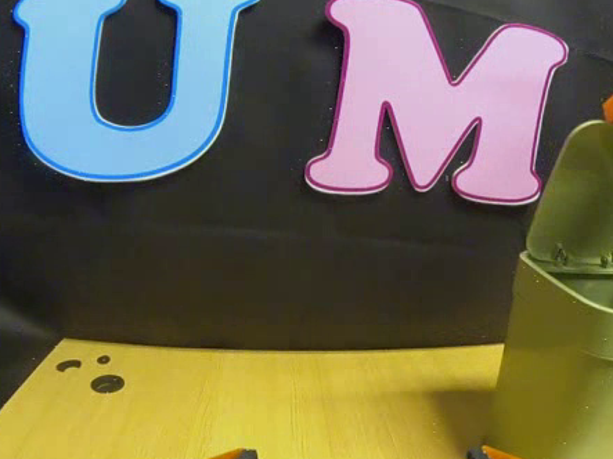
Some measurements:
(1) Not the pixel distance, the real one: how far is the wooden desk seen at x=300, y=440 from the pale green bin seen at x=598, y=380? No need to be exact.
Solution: 36 centimetres
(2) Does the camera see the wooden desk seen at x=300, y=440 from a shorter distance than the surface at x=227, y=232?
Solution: Yep
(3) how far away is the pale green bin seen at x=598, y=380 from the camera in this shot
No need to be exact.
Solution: 29 centimetres
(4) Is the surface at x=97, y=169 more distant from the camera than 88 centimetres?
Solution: Nope
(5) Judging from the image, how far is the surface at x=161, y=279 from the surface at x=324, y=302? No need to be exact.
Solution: 25 centimetres
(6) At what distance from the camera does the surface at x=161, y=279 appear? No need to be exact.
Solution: 63 centimetres
